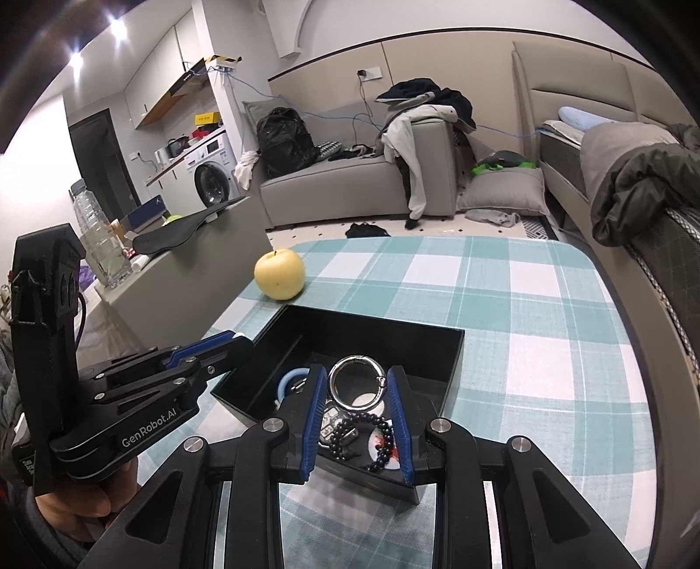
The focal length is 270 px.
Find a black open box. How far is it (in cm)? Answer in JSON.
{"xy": [376, 332], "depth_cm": 22.8}
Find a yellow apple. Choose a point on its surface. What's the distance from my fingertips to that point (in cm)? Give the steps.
Where the fingertips would meet: pixel (360, 377), depth: about 12.9 cm
Yellow apple: pixel (280, 273), depth: about 35.8 cm
Ahead = object depth - fingertip depth = 35.8 - 12.9 = 22.9 cm
Right of the fingertips: about -10.8 cm
Down from the fingertips: about -7.8 cm
Total distance = sqrt(ahead^2 + right^2 + down^2) = sqrt(22.9^2 + (-10.8)^2 + (-7.8)^2) = 26.5 cm
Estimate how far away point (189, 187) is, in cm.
197.4
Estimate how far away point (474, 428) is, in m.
0.191
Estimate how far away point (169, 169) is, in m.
1.952
